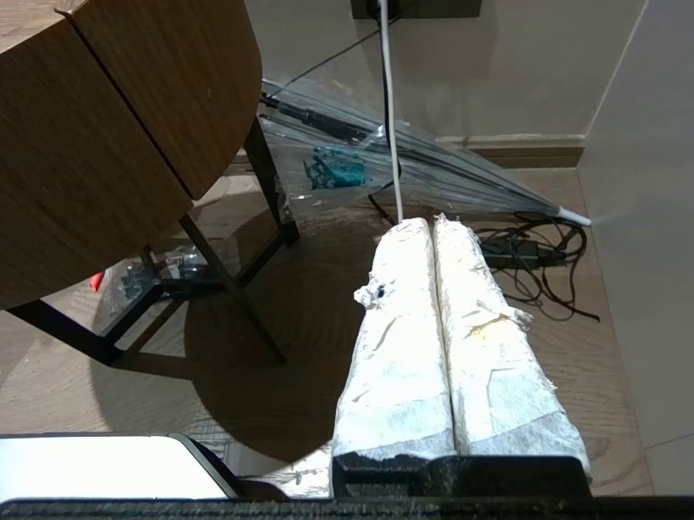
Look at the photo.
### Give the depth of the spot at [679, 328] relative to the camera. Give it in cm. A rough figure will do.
54cm.

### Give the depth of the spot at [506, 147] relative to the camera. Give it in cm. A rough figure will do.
85cm.

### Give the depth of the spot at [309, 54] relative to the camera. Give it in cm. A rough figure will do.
71cm.

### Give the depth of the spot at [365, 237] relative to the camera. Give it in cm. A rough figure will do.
84cm.

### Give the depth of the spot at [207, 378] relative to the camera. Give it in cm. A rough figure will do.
77cm.

